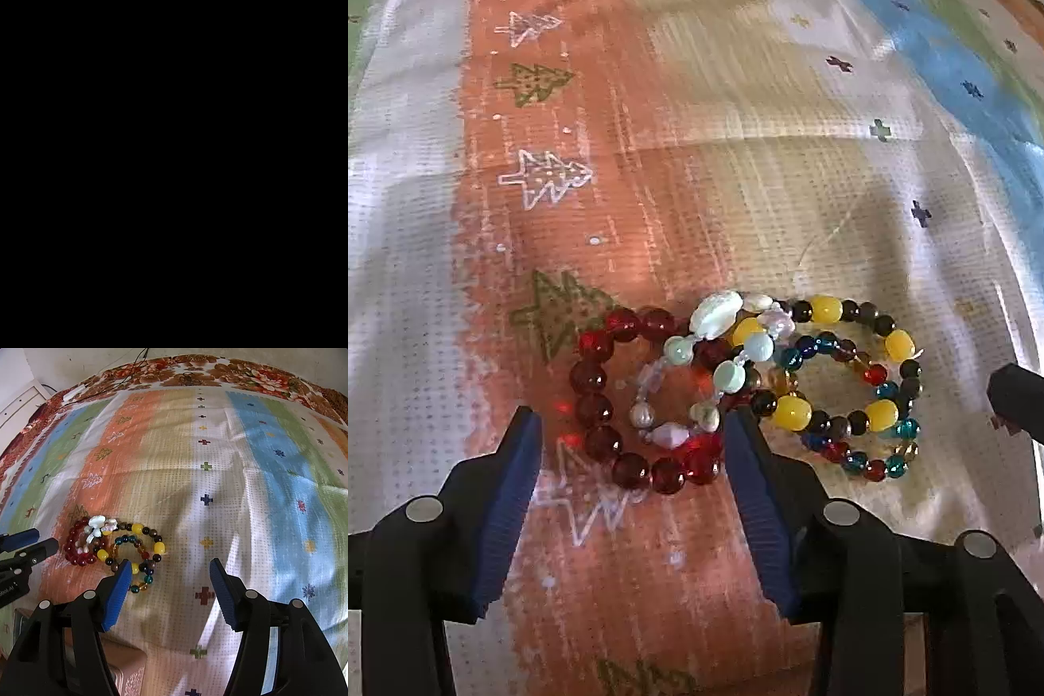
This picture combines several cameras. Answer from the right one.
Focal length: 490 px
camera depth of the spot at (583, 569):
0.149 m
camera depth of the spot at (599, 266):
0.192 m
camera depth of the spot at (864, 89):
0.264 m
camera depth of the spot at (657, 159):
0.216 m
camera depth of the spot at (700, 513):
0.165 m
